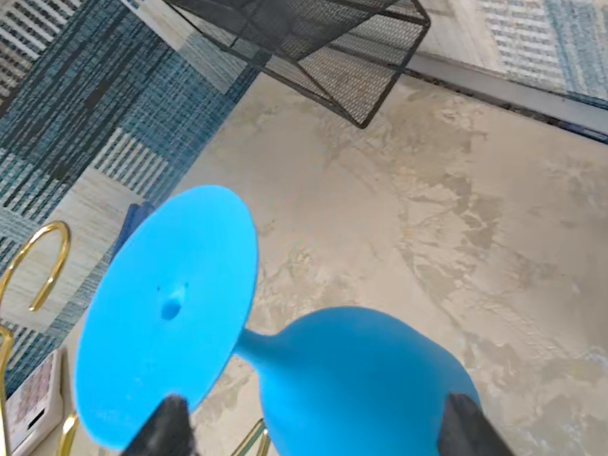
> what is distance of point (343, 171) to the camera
Around 57.5 cm.
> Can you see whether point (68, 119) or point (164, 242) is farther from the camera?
Point (68, 119).
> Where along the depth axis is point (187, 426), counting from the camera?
Around 9.8 cm.
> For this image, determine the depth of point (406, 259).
Around 48.1 cm.
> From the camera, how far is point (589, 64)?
Around 40.3 cm.
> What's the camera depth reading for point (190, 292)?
Around 15.9 cm.
